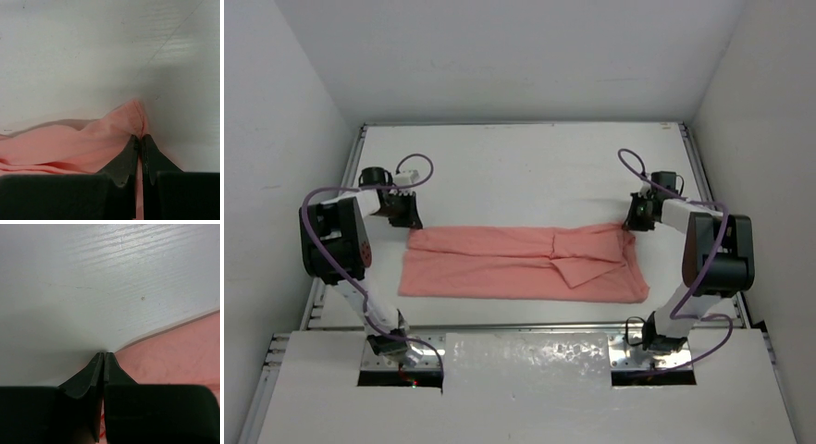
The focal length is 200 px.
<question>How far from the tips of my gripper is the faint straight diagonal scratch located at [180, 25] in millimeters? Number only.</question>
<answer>83</answer>
